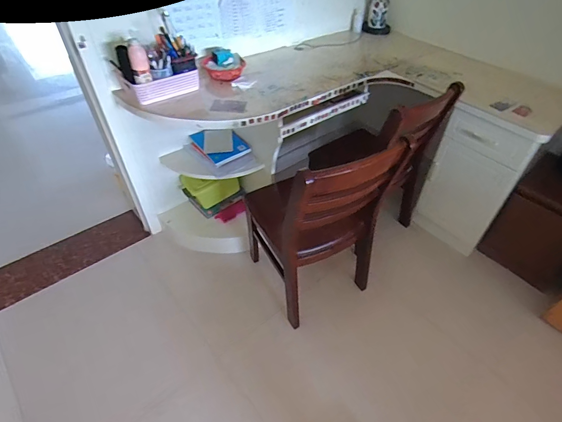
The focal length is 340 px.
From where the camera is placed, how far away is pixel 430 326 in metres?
1.58

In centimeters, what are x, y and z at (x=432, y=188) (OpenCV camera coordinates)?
(79.5, -11.8, 170.3)

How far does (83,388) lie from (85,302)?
16.78 inches

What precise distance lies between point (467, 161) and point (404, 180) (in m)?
0.36

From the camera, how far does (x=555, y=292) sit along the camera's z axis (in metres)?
1.69

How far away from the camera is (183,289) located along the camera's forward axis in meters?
1.73

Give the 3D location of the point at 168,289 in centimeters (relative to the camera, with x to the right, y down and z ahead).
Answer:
(-54.3, 38.4, 172.8)

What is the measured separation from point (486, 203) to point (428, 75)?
65.7 cm

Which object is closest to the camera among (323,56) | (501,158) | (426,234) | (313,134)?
(501,158)

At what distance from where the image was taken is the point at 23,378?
139.5cm

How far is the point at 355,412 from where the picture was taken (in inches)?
53.76

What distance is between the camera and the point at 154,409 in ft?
4.24

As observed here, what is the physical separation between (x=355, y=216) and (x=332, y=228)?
0.12 meters

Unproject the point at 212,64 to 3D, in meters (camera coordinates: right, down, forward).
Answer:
(-0.276, -0.604, 1.432)

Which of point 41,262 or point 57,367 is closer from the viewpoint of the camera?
point 57,367

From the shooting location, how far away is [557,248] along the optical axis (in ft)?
5.07

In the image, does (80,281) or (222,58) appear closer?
(222,58)

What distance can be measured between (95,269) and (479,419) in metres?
1.88

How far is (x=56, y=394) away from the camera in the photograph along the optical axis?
1.34 metres

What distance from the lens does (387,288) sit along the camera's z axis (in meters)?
1.64

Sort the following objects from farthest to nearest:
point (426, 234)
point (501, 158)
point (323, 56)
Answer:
point (426, 234), point (323, 56), point (501, 158)

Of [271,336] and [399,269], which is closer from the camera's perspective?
[271,336]

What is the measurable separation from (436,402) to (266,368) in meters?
0.79
